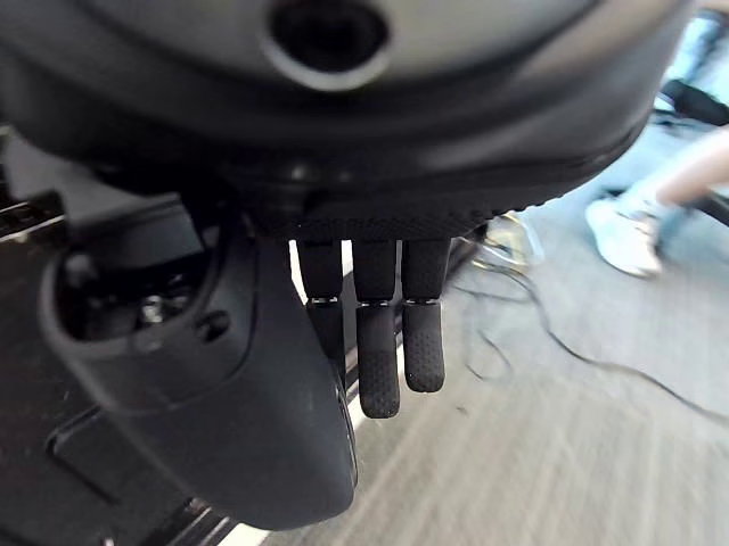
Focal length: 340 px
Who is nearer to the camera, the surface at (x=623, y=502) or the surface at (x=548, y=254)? The surface at (x=623, y=502).
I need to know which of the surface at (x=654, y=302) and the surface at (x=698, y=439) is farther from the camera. The surface at (x=654, y=302).
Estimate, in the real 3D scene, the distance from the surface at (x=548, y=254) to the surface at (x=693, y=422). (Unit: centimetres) About 58.0 cm.
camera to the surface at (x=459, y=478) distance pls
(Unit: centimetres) About 65.6 cm.
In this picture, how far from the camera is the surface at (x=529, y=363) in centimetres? About 82.7 cm.
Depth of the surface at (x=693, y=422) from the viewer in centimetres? About 69.8 cm.
